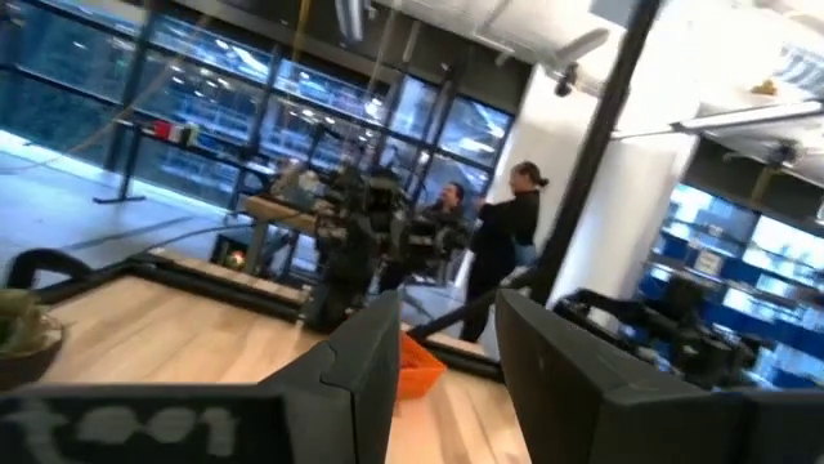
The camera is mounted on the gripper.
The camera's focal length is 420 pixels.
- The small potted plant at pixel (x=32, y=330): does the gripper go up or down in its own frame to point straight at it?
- Go down.
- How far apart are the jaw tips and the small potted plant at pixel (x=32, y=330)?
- That's about 448mm.
